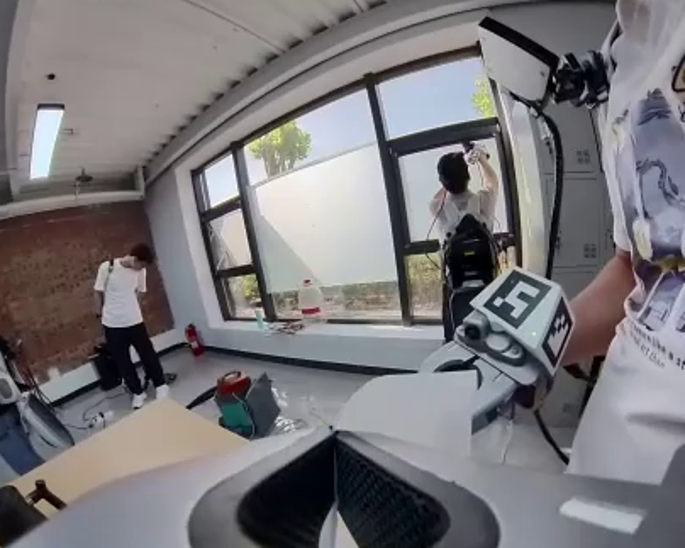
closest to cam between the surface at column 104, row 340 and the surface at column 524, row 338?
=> surface at column 524, row 338
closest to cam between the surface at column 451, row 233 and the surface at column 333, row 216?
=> surface at column 451, row 233
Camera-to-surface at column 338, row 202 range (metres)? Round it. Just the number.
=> 2.4
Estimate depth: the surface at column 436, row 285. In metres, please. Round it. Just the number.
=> 2.1
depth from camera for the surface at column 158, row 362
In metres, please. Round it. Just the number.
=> 2.2
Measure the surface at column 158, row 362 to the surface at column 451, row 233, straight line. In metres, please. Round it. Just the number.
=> 2.9
